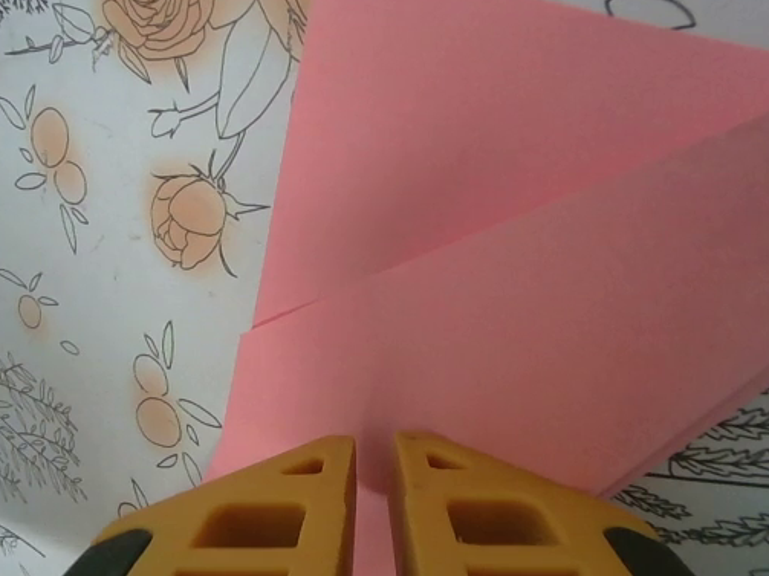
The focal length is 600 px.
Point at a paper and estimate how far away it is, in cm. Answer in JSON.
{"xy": [590, 321], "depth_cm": 7.2}
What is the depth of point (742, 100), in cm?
6.2
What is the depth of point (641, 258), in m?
0.07
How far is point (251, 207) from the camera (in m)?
0.10
